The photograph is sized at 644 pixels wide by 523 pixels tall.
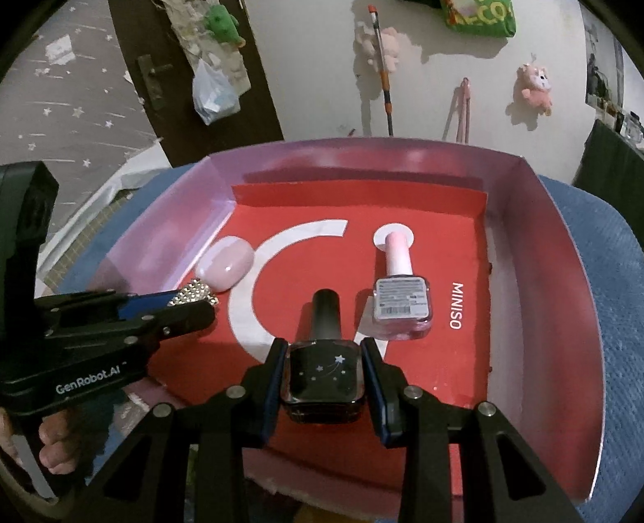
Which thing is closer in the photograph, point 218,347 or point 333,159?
point 218,347

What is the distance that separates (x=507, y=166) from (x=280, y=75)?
1453mm

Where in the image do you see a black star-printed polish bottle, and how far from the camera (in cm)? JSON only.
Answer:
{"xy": [324, 374], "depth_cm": 9.5}

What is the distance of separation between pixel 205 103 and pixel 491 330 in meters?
1.10

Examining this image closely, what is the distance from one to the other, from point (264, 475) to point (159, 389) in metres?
0.11

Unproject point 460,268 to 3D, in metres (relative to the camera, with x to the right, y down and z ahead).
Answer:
(0.100, 0.004, 0.162)

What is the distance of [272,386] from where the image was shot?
8.2cm

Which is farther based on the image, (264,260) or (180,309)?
(264,260)

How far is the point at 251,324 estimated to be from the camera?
17.1 centimetres

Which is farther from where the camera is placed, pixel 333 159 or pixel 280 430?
pixel 333 159

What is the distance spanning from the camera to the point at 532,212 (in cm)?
12.8

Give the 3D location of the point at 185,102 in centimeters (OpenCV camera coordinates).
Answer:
(-55.0, -66.3, 77.0)

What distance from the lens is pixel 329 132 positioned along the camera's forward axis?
135.9 cm

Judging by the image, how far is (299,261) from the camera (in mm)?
204

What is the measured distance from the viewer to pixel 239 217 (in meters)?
0.27

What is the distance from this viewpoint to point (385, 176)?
0.21 meters

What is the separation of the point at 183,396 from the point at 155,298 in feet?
0.23

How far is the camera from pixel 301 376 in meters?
0.10
